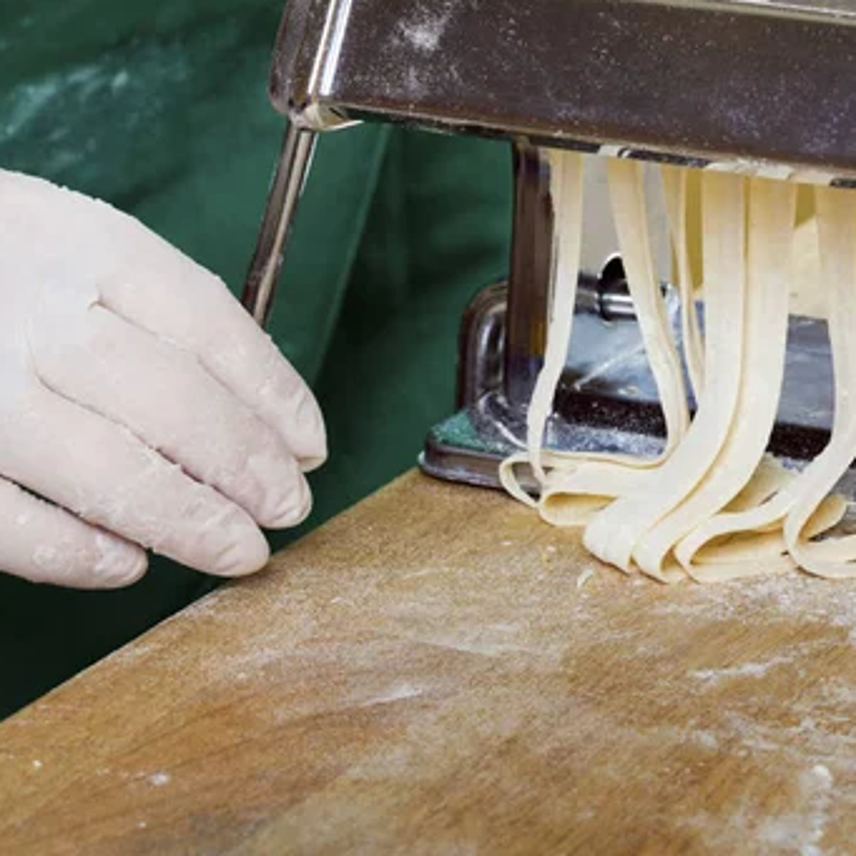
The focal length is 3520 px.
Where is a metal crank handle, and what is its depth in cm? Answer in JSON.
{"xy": [279, 219], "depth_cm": 73.2}
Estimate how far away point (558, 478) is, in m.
0.762
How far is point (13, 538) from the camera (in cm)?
72.2
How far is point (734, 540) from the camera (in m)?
0.741
